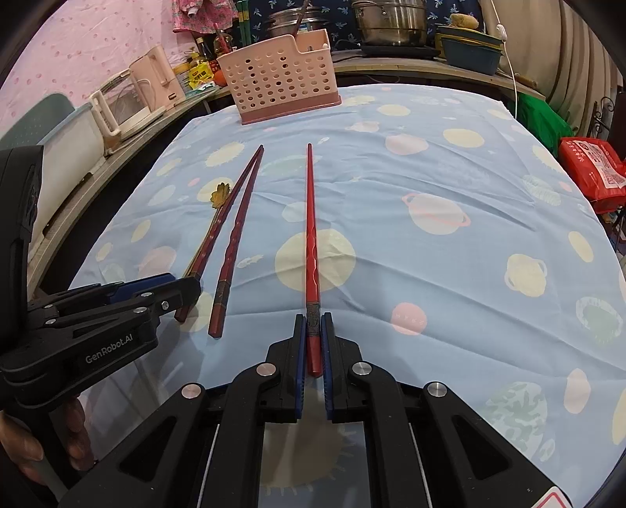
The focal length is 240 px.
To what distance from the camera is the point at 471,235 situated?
5.58 inches

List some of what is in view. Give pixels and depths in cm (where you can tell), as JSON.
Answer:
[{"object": "red bag", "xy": [594, 172]}, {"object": "white appliance", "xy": [129, 102]}, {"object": "bright red chopstick", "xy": [310, 234], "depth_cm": 16.6}]

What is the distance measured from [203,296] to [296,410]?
0.396 feet

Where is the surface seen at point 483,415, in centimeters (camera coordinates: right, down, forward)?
(8.2, 7.5, 7.9)

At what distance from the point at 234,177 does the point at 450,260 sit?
0.763 ft

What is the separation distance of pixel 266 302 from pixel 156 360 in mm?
94

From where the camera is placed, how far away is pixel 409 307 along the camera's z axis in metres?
0.124

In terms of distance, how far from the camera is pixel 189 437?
4.7 cm

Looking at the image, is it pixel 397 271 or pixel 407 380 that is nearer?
pixel 407 380

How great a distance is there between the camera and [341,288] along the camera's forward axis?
141mm

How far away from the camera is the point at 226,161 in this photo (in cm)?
28.8

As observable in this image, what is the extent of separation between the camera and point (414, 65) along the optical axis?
1.488ft

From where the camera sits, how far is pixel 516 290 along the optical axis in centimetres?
11.1

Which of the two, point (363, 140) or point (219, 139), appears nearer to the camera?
point (363, 140)

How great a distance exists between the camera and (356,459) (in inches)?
3.27

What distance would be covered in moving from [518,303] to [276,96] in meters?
0.429

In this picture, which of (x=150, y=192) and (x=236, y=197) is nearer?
(x=236, y=197)

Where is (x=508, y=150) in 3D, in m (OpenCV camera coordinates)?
(0.227, -0.132, 0.193)
